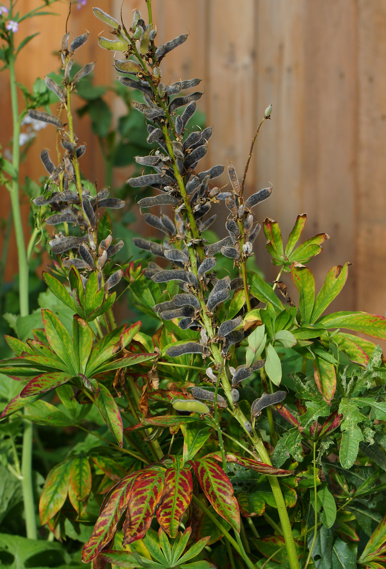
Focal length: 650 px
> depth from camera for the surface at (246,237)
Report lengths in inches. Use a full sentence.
The depth at the surface at (246,237) is 23.0 in.
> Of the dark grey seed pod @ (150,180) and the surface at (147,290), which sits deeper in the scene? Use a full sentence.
In this photo, of the dark grey seed pod @ (150,180) and the surface at (147,290), the more distant one is the surface at (147,290).
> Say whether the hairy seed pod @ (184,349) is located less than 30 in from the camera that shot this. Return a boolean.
True
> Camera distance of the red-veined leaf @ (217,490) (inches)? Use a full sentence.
Seen from the camera, the red-veined leaf @ (217,490) lies at a depth of 20.8 in.
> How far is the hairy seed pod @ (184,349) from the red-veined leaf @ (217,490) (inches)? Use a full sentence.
The direct distance between the hairy seed pod @ (184,349) and the red-veined leaf @ (217,490) works out to 4.7 in.
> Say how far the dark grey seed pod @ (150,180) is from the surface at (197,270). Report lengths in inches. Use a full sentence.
The real-world distance between the dark grey seed pod @ (150,180) and the surface at (197,270) is approximately 3.5 in.
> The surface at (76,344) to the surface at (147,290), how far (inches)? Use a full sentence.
A straight line from the surface at (76,344) to the surface at (147,290) would be 4.4 in long.
